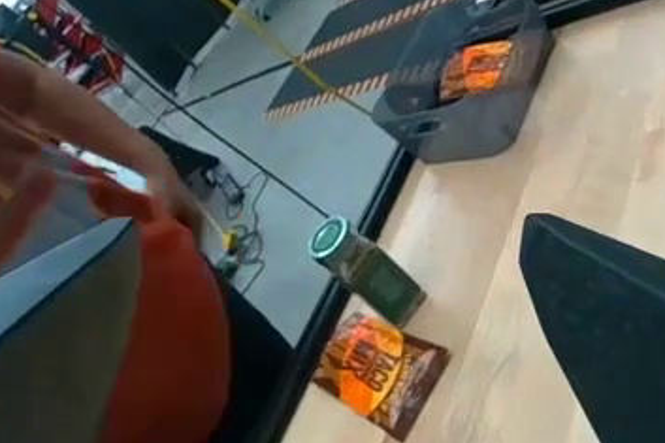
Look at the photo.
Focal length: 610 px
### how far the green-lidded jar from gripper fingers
41.6cm away.

